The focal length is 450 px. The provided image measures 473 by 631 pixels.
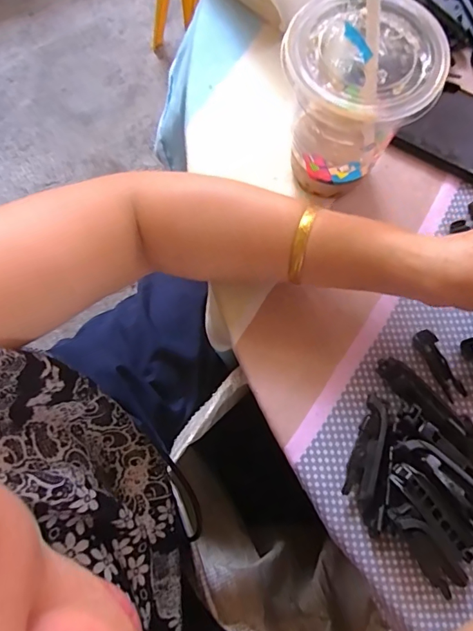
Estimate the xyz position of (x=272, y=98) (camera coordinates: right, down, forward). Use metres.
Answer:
(0.036, -0.213, 0.439)

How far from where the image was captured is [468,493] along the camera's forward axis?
0.291 meters

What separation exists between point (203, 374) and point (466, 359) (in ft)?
1.121

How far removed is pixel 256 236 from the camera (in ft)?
0.986

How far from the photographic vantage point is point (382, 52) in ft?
0.850

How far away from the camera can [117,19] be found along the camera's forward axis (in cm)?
132.3

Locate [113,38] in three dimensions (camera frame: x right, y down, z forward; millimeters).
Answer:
(-362, -814, 1315)

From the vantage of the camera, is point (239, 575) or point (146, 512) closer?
point (146, 512)

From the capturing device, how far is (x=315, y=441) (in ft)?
1.062

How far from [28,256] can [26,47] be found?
1.335 meters

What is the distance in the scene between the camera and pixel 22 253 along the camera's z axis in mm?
266

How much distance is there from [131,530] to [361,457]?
7.26 inches

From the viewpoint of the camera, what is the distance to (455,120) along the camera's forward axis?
1.261 feet

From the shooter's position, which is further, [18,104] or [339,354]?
[18,104]

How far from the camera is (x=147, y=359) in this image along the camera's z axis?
55.9 cm

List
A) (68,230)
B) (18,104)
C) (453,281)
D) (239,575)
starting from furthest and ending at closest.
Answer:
(18,104) > (239,575) > (68,230) > (453,281)

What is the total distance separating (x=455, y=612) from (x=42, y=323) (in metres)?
0.328

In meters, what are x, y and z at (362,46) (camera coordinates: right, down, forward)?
(0.073, -0.157, 0.260)

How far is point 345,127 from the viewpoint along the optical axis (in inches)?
10.90

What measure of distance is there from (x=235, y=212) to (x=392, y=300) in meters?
0.144

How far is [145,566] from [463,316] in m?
0.323

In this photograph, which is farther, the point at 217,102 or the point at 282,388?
the point at 217,102

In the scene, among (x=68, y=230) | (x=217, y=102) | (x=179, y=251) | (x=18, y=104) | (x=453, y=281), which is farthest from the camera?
(x=18, y=104)
